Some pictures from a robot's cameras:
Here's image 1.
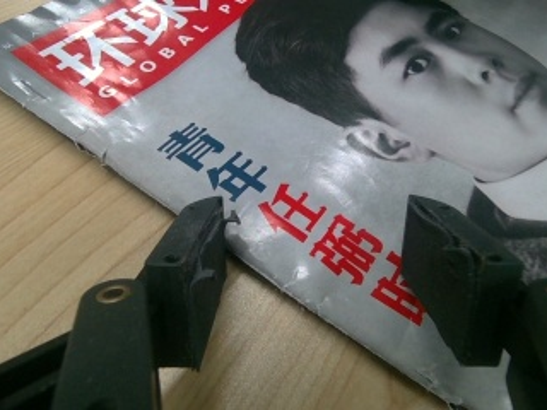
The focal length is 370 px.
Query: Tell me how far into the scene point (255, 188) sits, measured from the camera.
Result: 4.1in
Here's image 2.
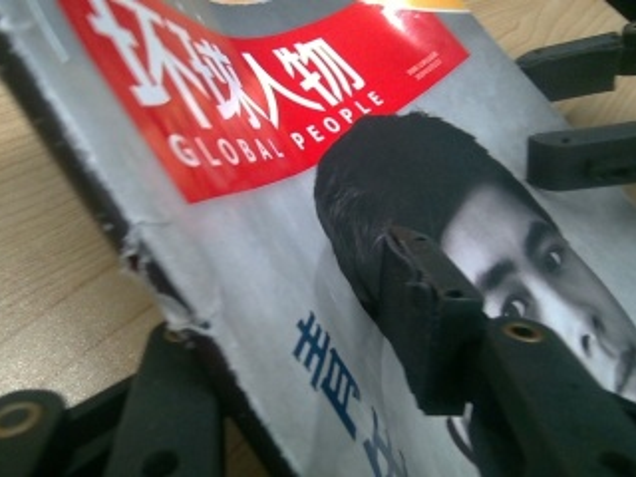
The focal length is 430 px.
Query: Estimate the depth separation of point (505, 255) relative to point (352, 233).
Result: 1.3in
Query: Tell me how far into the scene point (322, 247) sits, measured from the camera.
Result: 4.1in
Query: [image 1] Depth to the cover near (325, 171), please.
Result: 4.5in
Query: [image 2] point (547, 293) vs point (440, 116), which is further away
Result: Point (440, 116)
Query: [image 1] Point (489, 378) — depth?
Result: 3.3in
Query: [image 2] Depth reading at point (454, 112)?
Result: 6.9in
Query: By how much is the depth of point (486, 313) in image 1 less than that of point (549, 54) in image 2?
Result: 4.8in
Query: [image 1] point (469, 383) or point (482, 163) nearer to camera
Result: Point (469, 383)
